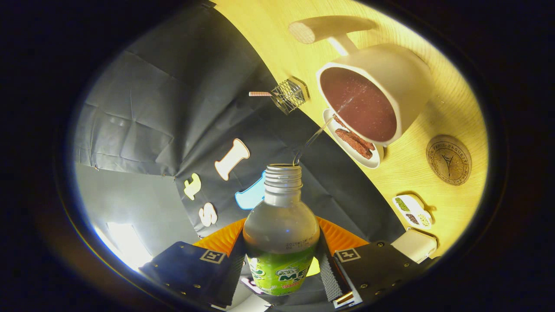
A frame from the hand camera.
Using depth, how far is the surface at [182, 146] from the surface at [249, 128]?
Roughly 58 centimeters.
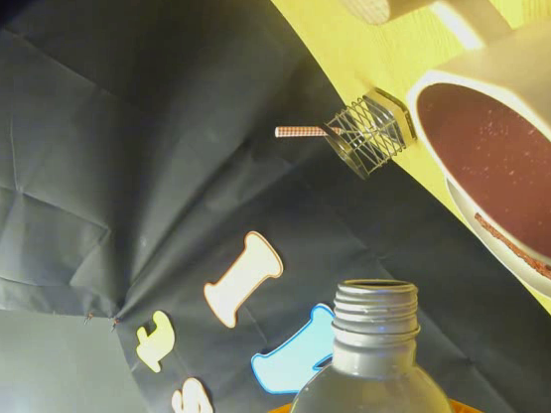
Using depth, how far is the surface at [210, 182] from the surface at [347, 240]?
Roughly 49 centimeters.
